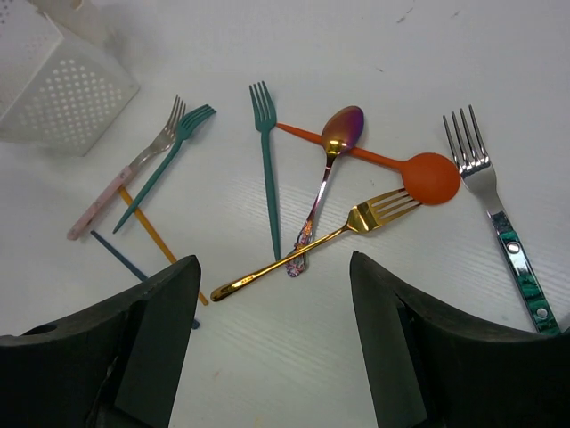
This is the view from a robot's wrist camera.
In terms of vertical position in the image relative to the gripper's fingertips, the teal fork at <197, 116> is further up.
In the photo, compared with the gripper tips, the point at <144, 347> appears lower.
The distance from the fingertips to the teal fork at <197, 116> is 27 centimeters.
